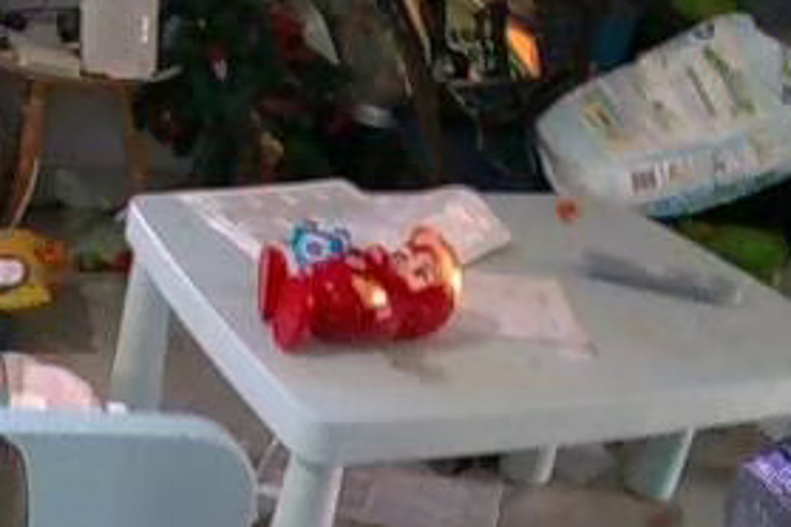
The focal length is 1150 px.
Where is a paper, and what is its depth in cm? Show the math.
Position in the image: (256, 216)
Edges: (202, 217), (502, 225)
Span in the image = √((502 − 202)² + (225 − 217)²) = 300 px
Physical span ≈ 34.9 cm
Depth = focal length × physical span / span in the image = 1150 × 34.9 / 300 = 133.8 cm
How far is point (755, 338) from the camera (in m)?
1.240
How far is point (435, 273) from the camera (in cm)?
106.0
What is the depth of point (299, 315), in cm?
101.1
